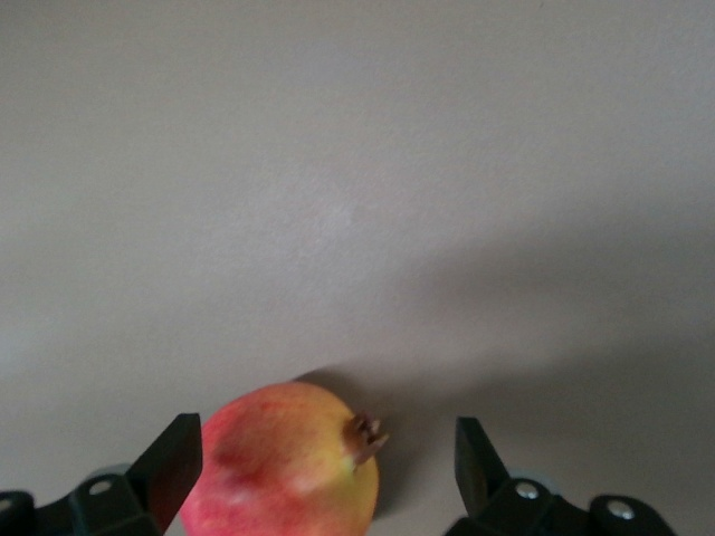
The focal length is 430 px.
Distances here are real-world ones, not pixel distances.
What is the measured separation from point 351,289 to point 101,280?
0.144 meters

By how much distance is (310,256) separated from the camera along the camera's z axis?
21.1cm

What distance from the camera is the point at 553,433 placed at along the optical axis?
0.623 feet

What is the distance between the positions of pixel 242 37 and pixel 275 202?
0.083m

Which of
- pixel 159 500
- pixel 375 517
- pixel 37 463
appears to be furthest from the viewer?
pixel 37 463

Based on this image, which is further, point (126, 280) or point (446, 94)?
point (126, 280)

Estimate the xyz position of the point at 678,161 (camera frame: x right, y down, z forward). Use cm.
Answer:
(12.9, -4.4, 17.3)

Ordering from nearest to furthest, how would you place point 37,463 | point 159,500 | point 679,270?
point 159,500 < point 679,270 < point 37,463

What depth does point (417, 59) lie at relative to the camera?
0.637ft

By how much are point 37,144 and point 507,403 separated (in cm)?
28.6

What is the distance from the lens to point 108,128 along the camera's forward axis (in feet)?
0.761

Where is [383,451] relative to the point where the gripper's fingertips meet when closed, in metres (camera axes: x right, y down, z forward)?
(0.022, 0.028, 0.045)

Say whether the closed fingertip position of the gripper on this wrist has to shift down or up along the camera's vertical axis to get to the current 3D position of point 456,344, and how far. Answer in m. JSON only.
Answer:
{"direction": "up", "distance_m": 0.026}

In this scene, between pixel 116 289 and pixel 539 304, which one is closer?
pixel 539 304

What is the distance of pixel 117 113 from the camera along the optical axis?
0.755ft

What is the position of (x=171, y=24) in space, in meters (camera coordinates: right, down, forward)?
(-0.097, -0.126, 0.220)

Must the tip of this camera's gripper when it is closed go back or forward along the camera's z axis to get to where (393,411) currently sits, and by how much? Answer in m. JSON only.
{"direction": "forward", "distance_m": 0.043}

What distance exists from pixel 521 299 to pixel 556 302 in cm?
1.5

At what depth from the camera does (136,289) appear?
0.234 meters

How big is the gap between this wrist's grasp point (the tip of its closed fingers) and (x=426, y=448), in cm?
6.3

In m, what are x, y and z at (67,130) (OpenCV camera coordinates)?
(-0.163, -0.078, 0.238)

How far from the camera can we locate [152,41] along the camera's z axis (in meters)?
0.223

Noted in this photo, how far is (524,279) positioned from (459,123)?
7.5cm

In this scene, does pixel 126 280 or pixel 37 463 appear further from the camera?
pixel 37 463

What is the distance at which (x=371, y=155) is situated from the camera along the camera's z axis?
20.1 cm

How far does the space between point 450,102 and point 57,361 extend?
25.8cm

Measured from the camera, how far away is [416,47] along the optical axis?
19.4 centimetres
